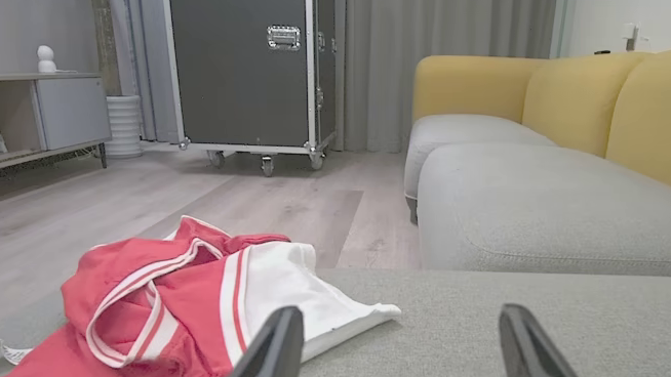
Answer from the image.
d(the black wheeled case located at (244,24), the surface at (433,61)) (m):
1.03
